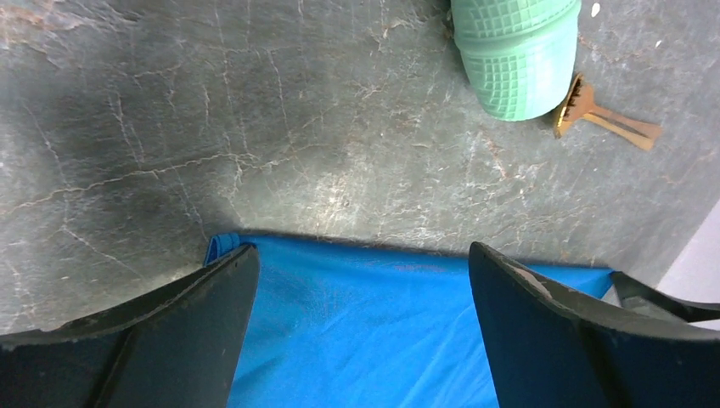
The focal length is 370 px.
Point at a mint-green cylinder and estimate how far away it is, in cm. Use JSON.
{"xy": [516, 34], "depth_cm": 12.5}
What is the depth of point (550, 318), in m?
0.082
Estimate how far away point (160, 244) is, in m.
0.129
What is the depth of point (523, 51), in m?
0.129
